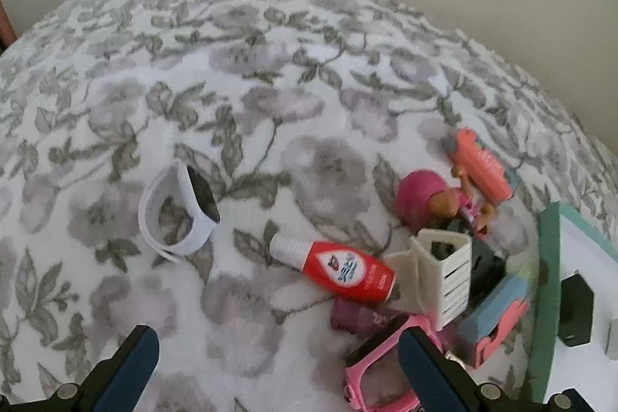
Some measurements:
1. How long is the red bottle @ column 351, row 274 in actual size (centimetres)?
7.5cm
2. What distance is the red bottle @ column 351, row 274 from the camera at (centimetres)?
16.4cm
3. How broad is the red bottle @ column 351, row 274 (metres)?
0.027m
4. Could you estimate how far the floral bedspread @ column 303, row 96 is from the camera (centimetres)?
23.2cm
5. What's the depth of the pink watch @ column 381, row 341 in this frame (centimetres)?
14.9cm
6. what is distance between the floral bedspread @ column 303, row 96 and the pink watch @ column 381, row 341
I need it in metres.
0.200m
